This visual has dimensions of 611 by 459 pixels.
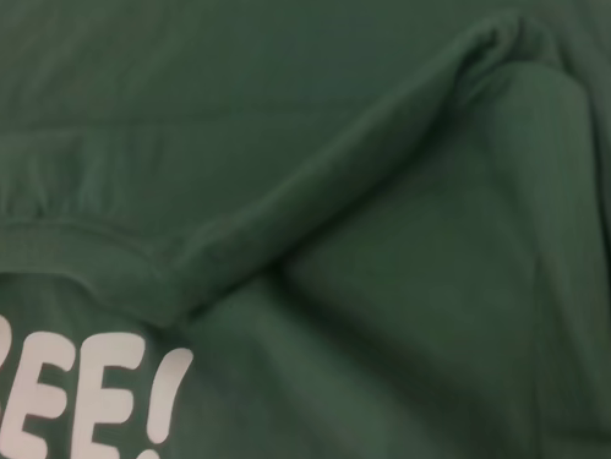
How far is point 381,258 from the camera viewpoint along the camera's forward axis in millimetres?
249

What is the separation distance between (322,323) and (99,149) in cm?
14.5

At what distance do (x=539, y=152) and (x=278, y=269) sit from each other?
97 mm

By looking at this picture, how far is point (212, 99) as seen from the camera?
0.309 metres

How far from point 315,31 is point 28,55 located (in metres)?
0.169

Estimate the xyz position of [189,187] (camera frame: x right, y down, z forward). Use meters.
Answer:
(-0.047, -0.017, 0.301)

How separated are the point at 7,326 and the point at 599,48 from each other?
0.265m

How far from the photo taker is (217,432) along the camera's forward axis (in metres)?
0.260

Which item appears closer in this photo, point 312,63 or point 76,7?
point 312,63

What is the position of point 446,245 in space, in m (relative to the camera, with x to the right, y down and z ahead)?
(0.045, 0.005, 0.239)

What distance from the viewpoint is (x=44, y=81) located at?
36.8cm

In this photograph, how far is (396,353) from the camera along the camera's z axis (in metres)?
0.237

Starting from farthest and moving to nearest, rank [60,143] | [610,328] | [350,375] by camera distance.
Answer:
[60,143] > [350,375] > [610,328]

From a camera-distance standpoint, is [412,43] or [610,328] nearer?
[610,328]

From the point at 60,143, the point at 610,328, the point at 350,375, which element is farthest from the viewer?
the point at 60,143

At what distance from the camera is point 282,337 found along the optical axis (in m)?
0.258

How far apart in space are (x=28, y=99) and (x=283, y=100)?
0.152m

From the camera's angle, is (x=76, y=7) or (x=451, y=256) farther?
(x=76, y=7)

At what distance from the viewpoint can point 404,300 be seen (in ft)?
0.790

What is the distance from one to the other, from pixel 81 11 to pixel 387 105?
209mm

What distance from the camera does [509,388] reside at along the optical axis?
0.713 ft

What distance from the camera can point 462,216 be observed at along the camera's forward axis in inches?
9.41

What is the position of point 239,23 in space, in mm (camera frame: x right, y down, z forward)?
(-28, -87, 314)
